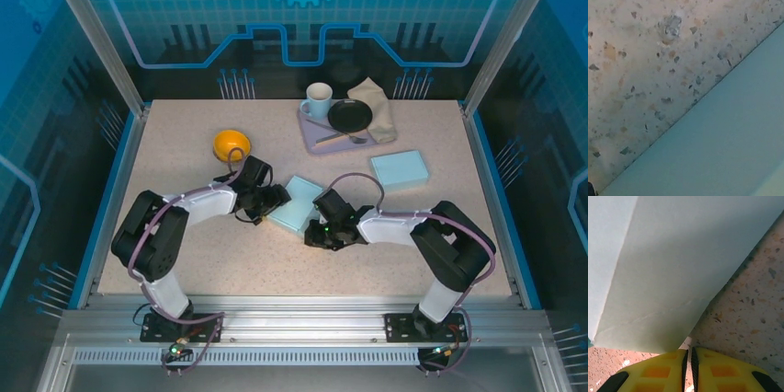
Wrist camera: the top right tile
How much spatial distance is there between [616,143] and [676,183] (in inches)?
0.93

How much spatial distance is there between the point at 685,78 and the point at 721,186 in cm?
3.7

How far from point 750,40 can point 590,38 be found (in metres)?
0.053

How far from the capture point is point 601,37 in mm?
89

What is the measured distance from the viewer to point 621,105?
9.9cm

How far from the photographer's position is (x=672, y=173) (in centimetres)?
9.7

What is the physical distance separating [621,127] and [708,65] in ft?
0.111

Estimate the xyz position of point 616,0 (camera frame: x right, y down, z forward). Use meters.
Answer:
(-0.019, -0.026, 0.087)

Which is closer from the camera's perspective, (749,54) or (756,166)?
(756,166)

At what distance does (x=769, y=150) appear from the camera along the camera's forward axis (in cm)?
8.4

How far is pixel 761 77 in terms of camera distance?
0.334 ft

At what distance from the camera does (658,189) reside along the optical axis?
3.75 inches

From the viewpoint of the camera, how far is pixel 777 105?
0.300 ft

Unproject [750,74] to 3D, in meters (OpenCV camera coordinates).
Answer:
(0.021, -0.008, 0.105)

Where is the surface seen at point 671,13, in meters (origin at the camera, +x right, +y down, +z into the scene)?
(-0.004, -0.025, 0.095)

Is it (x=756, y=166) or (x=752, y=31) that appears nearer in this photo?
(x=756, y=166)

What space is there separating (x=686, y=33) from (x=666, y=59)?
0.033ft

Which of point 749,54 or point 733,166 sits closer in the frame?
point 733,166

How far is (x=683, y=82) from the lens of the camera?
0.346 ft

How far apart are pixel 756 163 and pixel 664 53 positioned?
4.2 cm

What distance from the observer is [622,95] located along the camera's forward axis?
98mm
